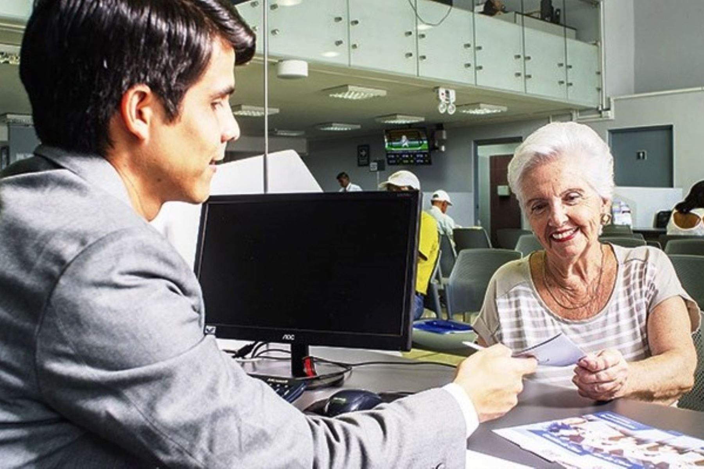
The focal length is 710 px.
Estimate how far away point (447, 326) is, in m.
2.02
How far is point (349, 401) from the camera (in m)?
1.14
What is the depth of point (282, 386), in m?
1.31
